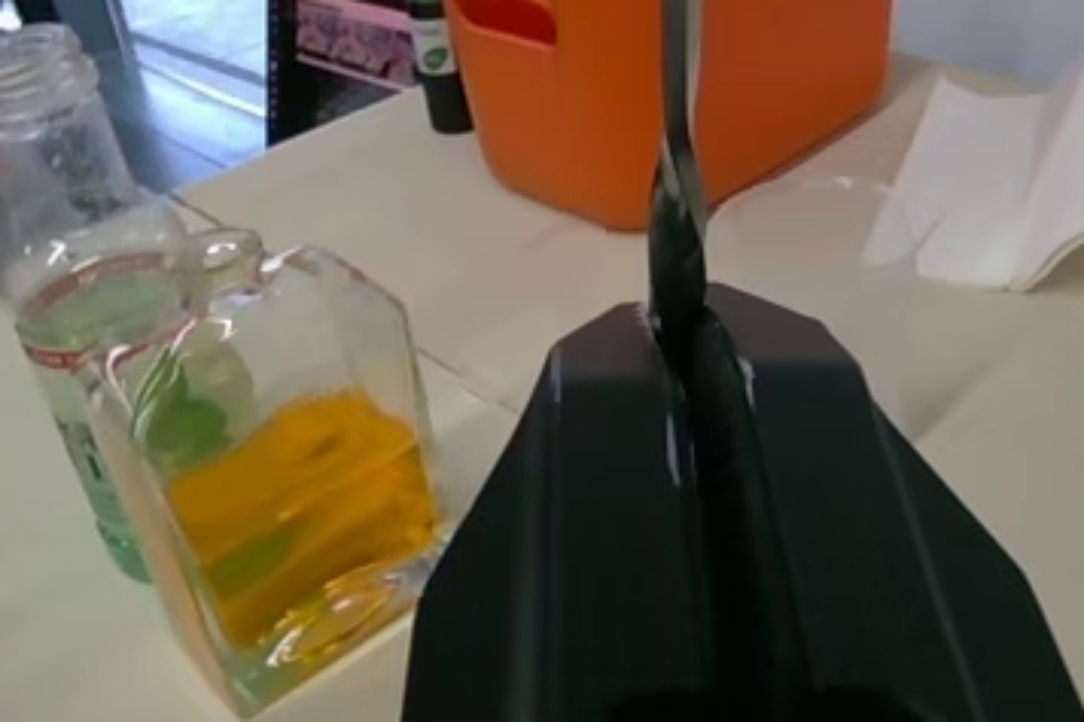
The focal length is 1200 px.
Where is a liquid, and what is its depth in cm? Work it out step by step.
Location: (309, 522)
Edge pixels: (205, 599), (422, 458)
Size in pixels = sqrt((422 - 205)^2 + (599 - 458)^2) = 259 px
Physical size ≈ 7.9 cm
Distance from the camera = focal length * physical size / size in pixels = 1200 * 7.9 / 259 = 36.6 cm
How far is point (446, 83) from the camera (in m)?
0.73
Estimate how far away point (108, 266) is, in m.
0.37
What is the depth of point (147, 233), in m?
0.38
